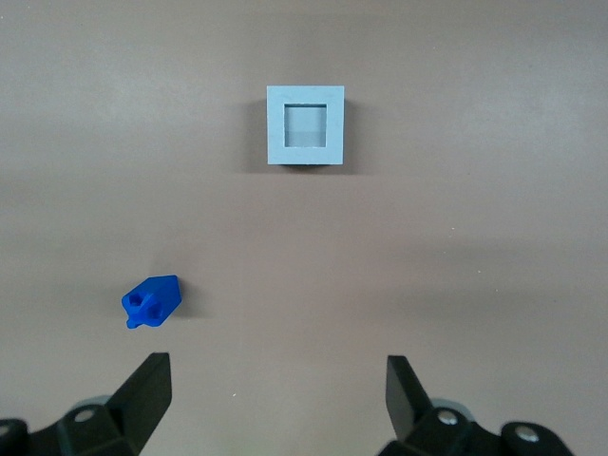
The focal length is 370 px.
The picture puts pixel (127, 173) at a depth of 20.6 inches.
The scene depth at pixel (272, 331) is 22.4 inches.
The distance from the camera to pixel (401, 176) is 20.5 inches.
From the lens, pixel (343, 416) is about 23.5 inches away.
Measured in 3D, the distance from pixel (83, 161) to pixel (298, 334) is 16.0 inches.
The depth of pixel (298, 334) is 22.4 inches.
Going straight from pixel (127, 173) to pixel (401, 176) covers 15.4 inches.
